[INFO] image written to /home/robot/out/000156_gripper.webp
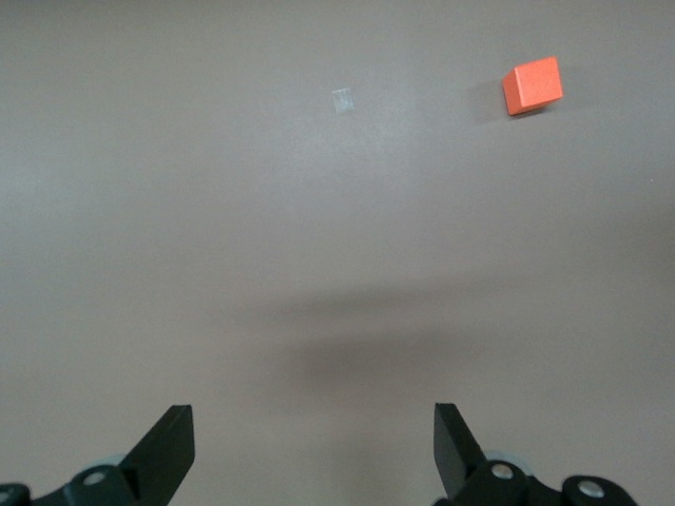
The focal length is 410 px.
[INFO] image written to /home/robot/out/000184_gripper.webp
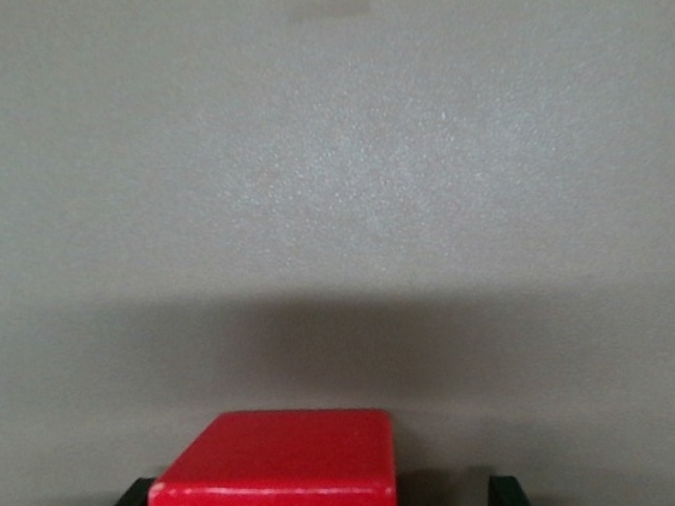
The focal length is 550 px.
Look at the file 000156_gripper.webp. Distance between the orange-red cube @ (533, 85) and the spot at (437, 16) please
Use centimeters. roughly 15 centimetres
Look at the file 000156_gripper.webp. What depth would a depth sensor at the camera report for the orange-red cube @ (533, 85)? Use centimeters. roughly 48 centimetres
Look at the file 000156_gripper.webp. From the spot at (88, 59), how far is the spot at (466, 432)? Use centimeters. roughly 66 centimetres
